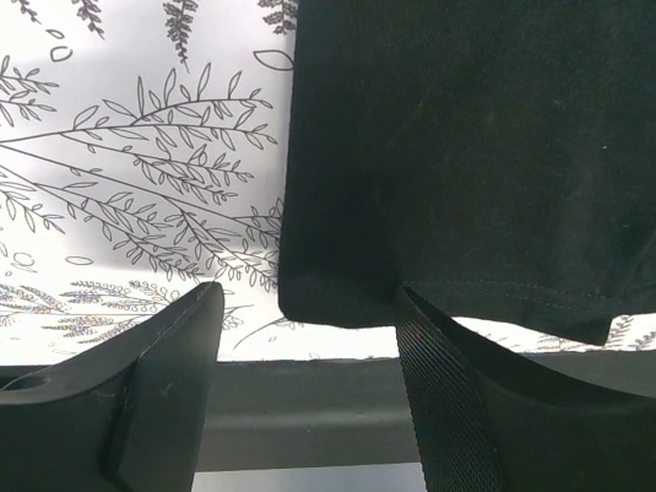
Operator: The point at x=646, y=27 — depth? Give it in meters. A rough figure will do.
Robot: Approximately 0.11 m.
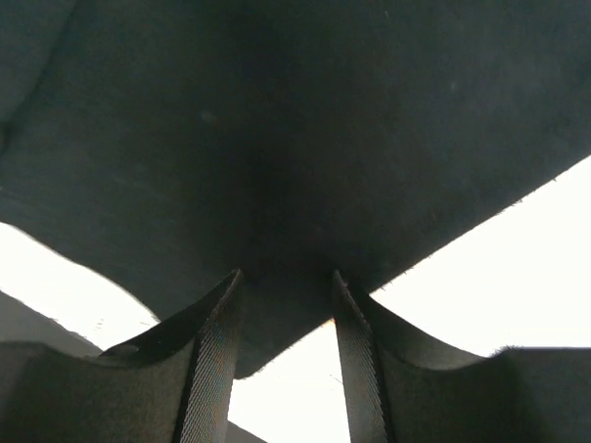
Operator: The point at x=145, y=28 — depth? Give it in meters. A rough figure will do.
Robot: Approximately 0.11 m.
